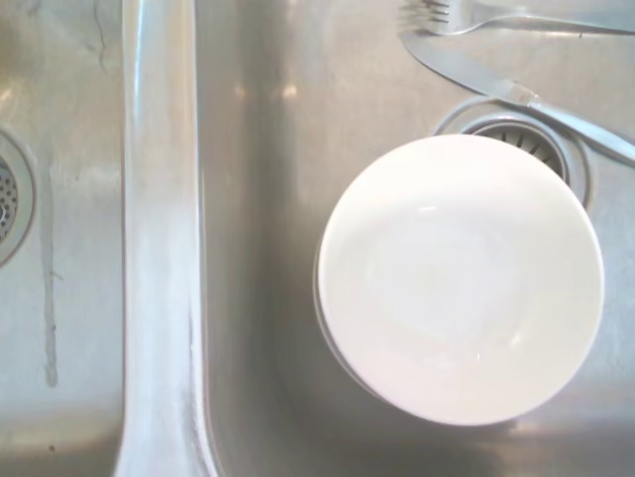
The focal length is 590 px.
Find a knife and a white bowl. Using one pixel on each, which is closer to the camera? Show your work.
Knife: pixel (454, 67), depth ≈ 43.5 cm
White bowl: pixel (459, 292), depth ≈ 34.5 cm
Comparison: 34.5 < 43.5
Closer to the camera: white bowl
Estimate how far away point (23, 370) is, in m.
0.41
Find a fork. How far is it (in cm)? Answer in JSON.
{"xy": [442, 17], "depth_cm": 43.6}
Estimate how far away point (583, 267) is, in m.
0.33
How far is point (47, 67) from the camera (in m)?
0.43
